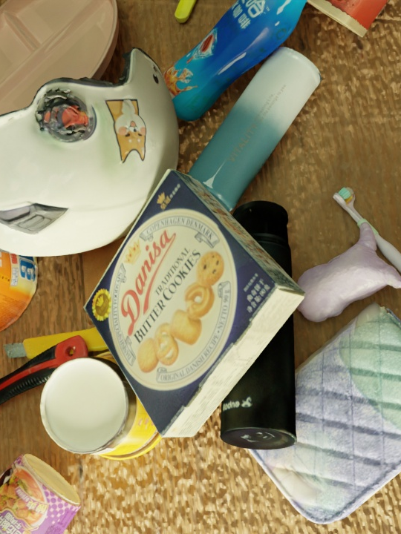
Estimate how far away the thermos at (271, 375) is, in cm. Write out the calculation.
Opposite edges: (257, 201), (257, 449)
Physical span across the view ~ 24.5 cm
Span in pixels = 449 - 201 = 248 px
Focal length ~ 680 px
Depth = focal length * physical span / span in pixels = 680 * 24.5 / 248 = 67.2 cm
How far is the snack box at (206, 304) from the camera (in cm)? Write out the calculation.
Opposite edges: (254, 238), (132, 389)
Physical span across the view ~ 18.2 cm
Span in pixels = sqrt((254 - 132)**2 + (389 - 238)**2) = 194 px
Depth = focal length * physical span / span in pixels = 680 * 18.2 / 194 = 63.8 cm
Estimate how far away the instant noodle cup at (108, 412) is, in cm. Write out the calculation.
Opposite edges: (64, 362), (125, 460)
Physical span across the view ~ 11.9 cm
Span in pixels = sqrt((125 - 64)**2 + (460 - 362)**2) = 115 px
Depth = focal length * physical span / span in pixels = 680 * 11.9 / 115 = 70.4 cm
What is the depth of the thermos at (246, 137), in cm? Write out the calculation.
Opposite edges: (303, 55), (210, 191)
Physical span across the view ~ 17.6 cm
Span in pixels = sqrt((303 - 210)**2 + (191 - 55)**2) = 165 px
Depth = focal length * physical span / span in pixels = 680 * 17.6 / 165 = 72.5 cm
